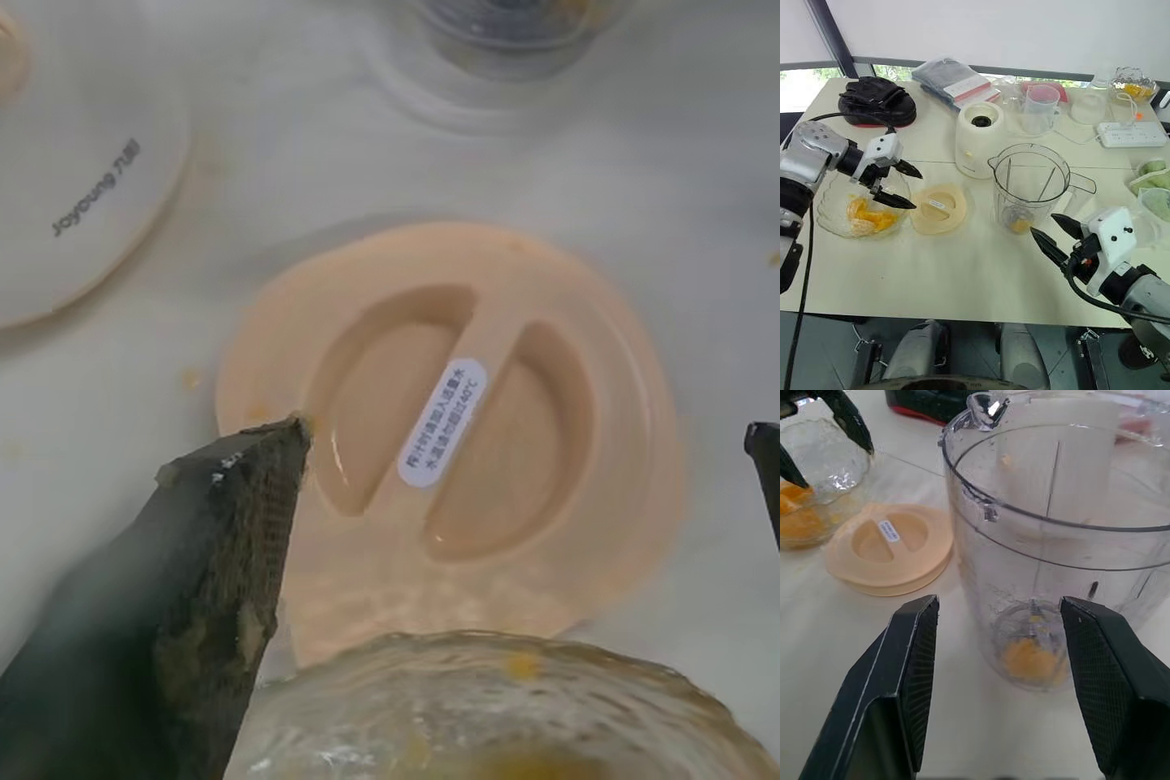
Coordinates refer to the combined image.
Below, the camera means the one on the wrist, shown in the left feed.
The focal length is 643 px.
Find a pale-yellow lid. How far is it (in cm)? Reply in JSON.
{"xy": [454, 428], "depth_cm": 18.0}
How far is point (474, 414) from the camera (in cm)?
18.5
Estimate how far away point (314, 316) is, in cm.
19.8
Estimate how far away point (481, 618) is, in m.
0.168
